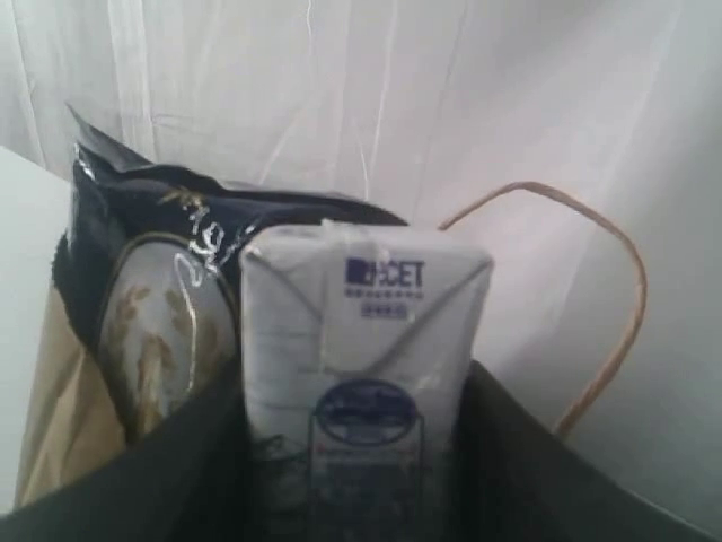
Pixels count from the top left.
Gripper needs to face the small white carton at column 367, row 340. What's the shift across and up/down? [centimeters] No need to be exact. Positive means right and down.
Answer: [0, -3]
Distance of the dark long pasta packet at column 148, row 294 from the gripper fingertips? [centimeters] No need to be exact.
Answer: 5
Along the gripper's axis, how far is the bag at column 51, row 429 ahead of the jaws? [centimeters] No need to be exact.
Answer: 2
In this camera frame, is the bag at column 51, row 429 above or below where the gripper is pointing, i.e. should it move up or down?
Answer: down
Along the viewing direction, how far away is the small white carton at column 367, row 340? [centimeters] No need to be exact.
Answer: 8
Relative to my gripper, is the bag at column 51, row 429 on the left or the right?
Answer: left
